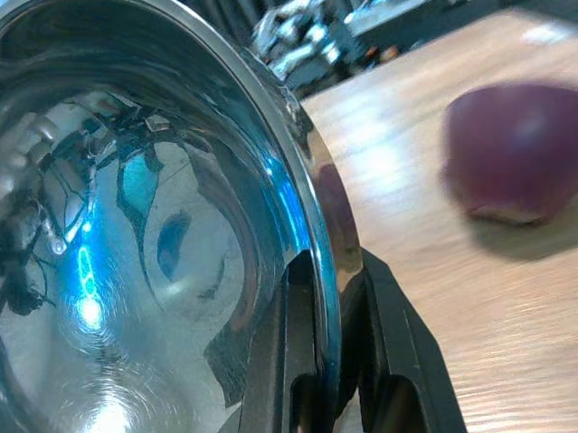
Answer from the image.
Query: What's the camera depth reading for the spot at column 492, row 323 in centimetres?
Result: 16.6
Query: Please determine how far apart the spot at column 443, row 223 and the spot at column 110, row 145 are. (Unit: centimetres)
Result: 18.2
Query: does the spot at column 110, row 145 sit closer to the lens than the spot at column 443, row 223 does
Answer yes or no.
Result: yes
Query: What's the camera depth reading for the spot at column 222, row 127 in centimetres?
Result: 10.7
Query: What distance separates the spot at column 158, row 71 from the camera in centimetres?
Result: 10.8
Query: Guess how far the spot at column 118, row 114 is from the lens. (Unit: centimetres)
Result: 12.8
